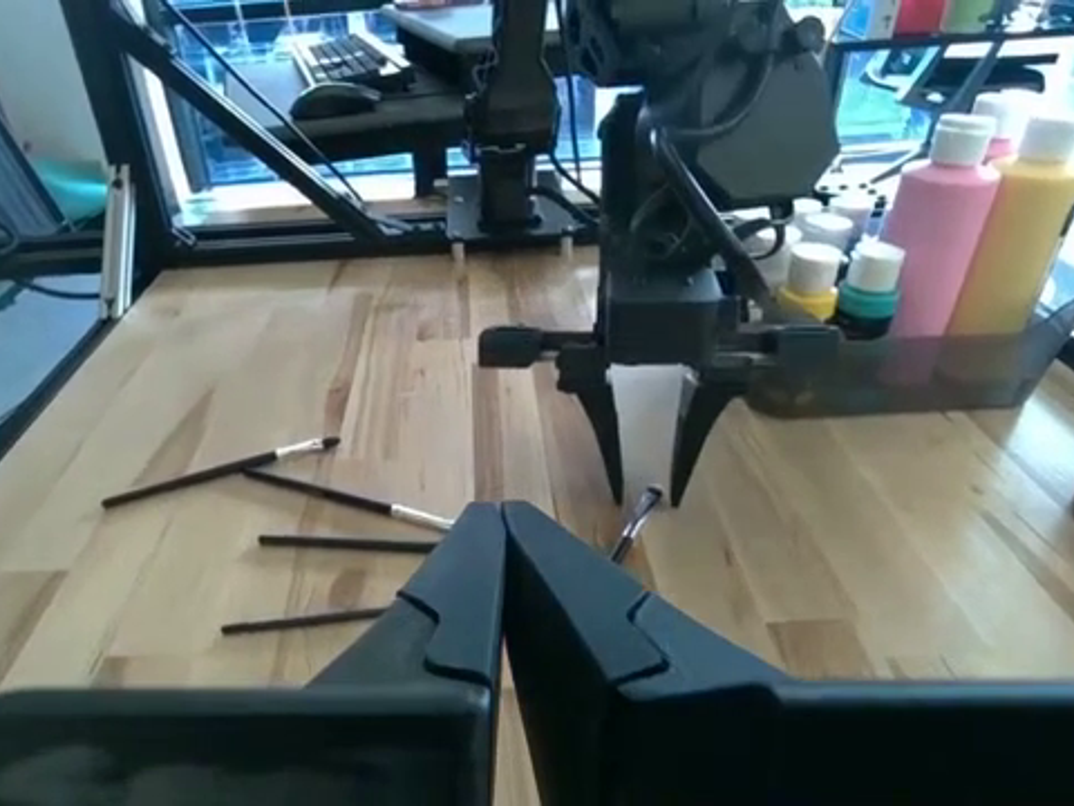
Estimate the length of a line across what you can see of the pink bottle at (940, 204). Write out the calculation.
Physical size ≈ 12.9 cm
Endpoints: (895, 336), (972, 114)
Apparent size = √((972 − 895)² + (336 − 114)²) = 235 px
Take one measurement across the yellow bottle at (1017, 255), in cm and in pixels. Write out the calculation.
Physical size ≈ 12.4 cm
Endpoints: (996, 333), (1057, 115)
Apparent size = √((1057 − 996)² + (333 − 115)²) = 226 px
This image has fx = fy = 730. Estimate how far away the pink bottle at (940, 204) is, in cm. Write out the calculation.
Depth = focal length × physical size / apparent size = 730 × 12.9 / 235 = 40.1 cm
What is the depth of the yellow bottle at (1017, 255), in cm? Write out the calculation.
Depth = focal length × physical size / apparent size = 730 × 12.4 / 226 = 40.1 cm
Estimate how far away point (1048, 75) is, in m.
2.79
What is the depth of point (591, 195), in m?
0.73
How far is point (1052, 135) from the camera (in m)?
0.40
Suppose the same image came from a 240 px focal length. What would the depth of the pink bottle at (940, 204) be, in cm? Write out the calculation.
Depth = focal length × physical size / apparent size = 240 × 12.9 / 235 = 13.2 cm
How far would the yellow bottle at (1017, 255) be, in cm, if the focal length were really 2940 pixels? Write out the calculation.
Depth = focal length × physical size / apparent size = 2940 × 12.4 / 226 = 161.3 cm
